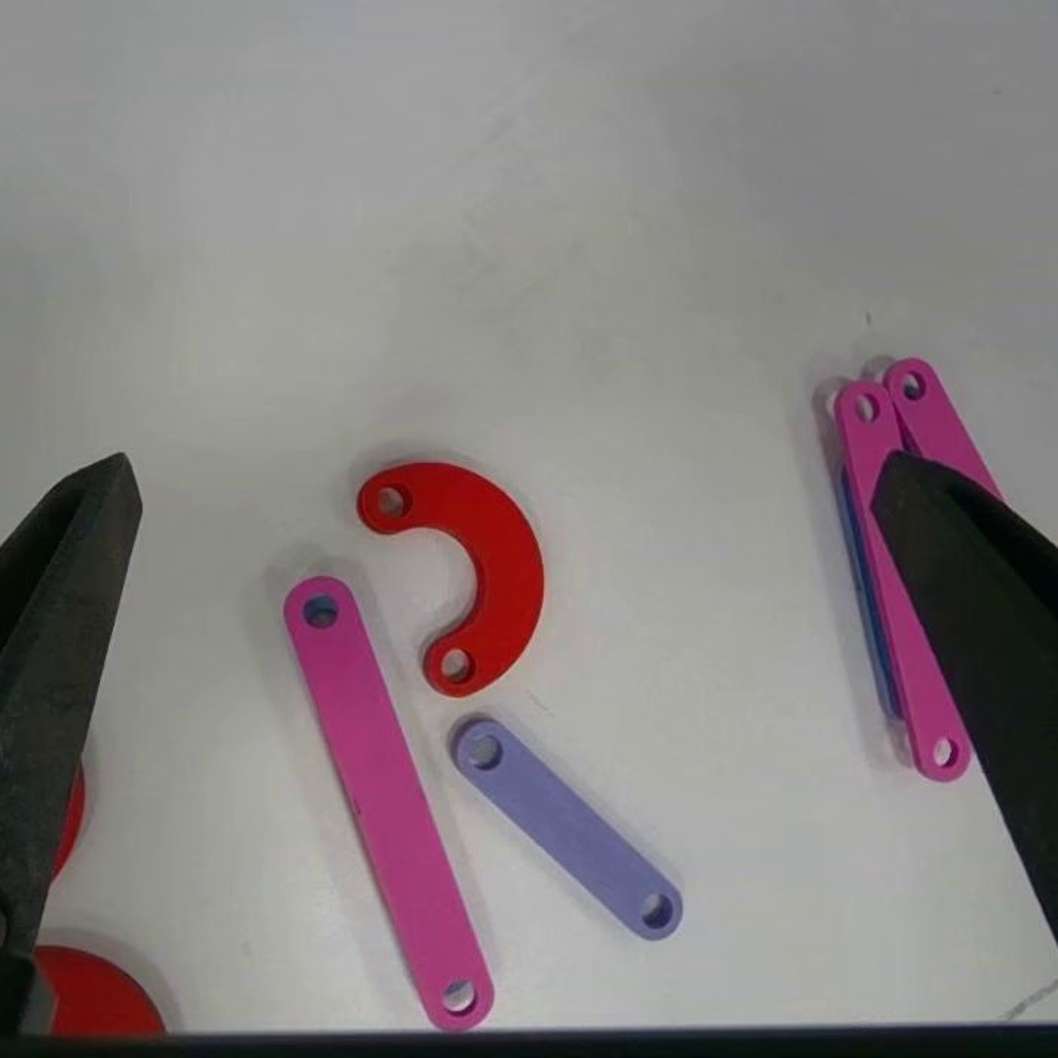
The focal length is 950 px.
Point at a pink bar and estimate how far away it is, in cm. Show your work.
Location: (335, 656)
Edges: (355, 815), (422, 791)
Size in the image = sqrt((422 - 355)**2 + (815 - 791)**2) = 71 px
True size ~ 2.0 cm
Distance from the camera = focal length * true size / size in the image = 950 * 2.0 / 71 = 26.8 cm
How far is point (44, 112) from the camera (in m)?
0.264
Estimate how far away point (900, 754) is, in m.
0.306
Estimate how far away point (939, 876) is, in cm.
30.5
